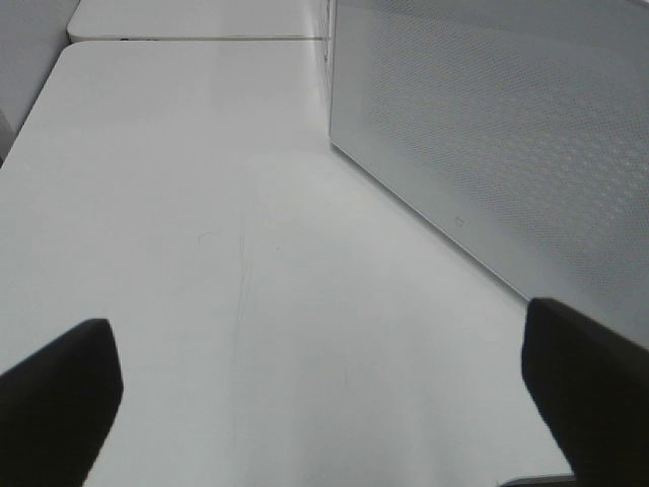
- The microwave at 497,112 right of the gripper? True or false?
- true
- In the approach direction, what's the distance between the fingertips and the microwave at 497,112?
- 25.9 cm
